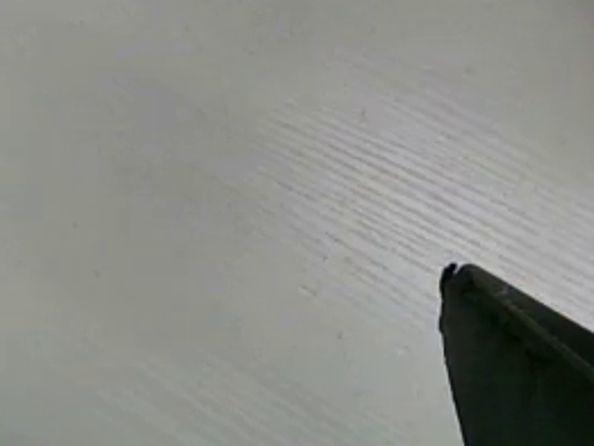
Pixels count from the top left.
Which is at less depth: pixel (492, 406) or pixel (142, 433)? -> pixel (492, 406)
distance camera pixel (572, 326)
(in cm) Round it. Don't use digits. -> twelve centimetres
Next, the distance between pixel (567, 356) and pixel (390, 37). (in cm) Round it. Don't use digits. -> twenty-eight centimetres
Tell me how far into the scene pixel (567, 356) sits, measured from the camera. (in cm) Round it. Don't use digits. -> eleven centimetres
Guess how far pixel (408, 408) is from the lens. (in cm) Round it. Don't use digits. -> thirty-four centimetres
What distance separates pixel (260, 271) from the camera (cm)? Round it. Don't use digits. -> thirty-five centimetres
Using depth, how far is pixel (572, 326) from pixel (408, 408) (cm)? Round it. Don't use digits. -> twenty-three centimetres
